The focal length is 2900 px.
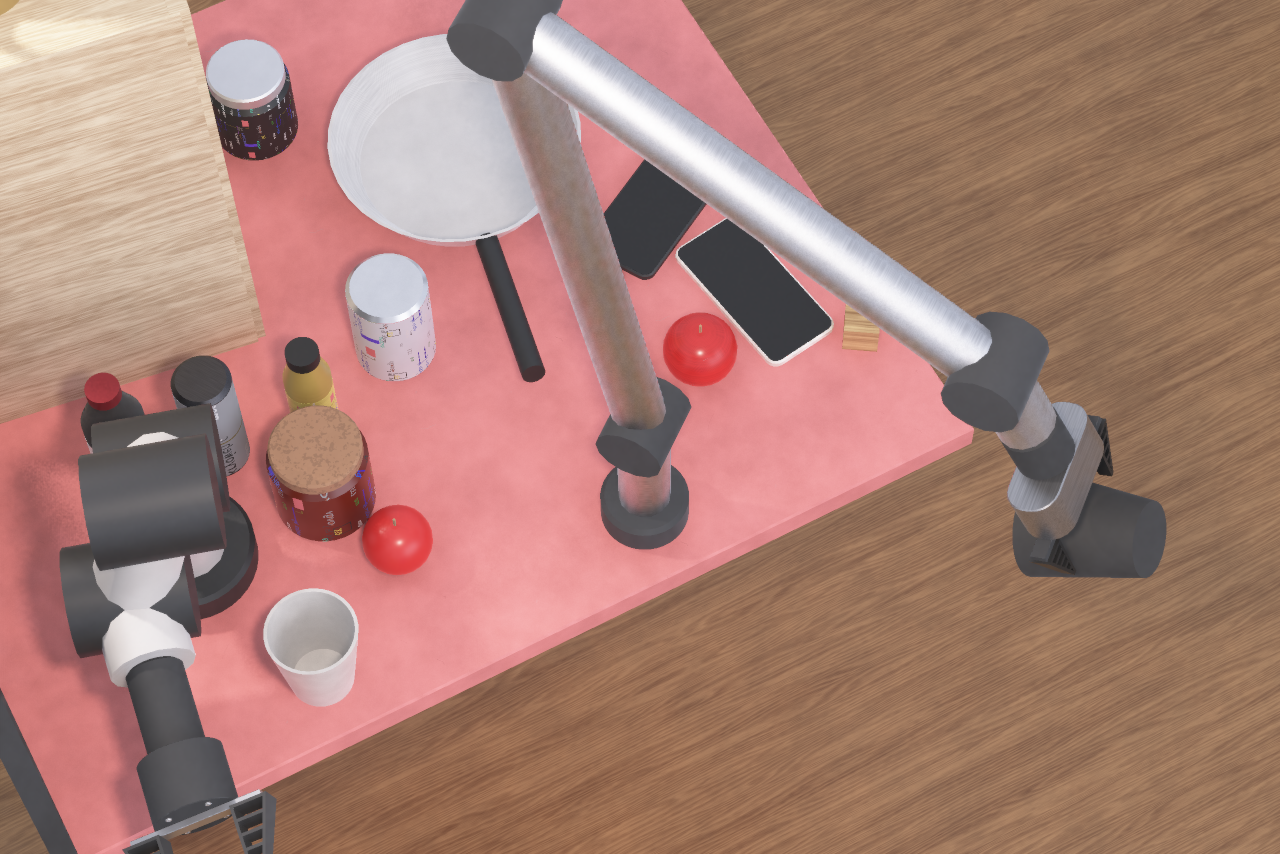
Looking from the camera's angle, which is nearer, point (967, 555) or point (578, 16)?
point (578, 16)

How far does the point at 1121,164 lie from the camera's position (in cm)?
390.4

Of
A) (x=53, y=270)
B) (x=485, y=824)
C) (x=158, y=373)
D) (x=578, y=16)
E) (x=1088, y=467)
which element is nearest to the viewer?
(x=1088, y=467)

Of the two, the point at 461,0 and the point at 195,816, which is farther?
the point at 461,0

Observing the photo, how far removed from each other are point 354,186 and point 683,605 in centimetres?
101.3

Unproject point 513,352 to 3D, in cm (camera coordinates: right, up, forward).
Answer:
(-11.4, 6.7, 260.5)

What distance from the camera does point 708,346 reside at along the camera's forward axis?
8.550 feet

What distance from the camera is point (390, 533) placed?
8.268 feet

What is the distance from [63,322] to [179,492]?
0.377m

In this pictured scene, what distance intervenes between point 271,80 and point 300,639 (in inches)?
21.64

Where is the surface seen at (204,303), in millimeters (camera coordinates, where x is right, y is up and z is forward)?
(-390, 111, 2598)

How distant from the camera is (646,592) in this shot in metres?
2.563

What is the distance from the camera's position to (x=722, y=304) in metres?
2.688

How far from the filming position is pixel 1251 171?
3897 mm

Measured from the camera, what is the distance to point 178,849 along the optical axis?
11.273ft

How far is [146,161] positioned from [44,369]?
290mm

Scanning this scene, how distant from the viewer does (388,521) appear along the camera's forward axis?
2526 mm
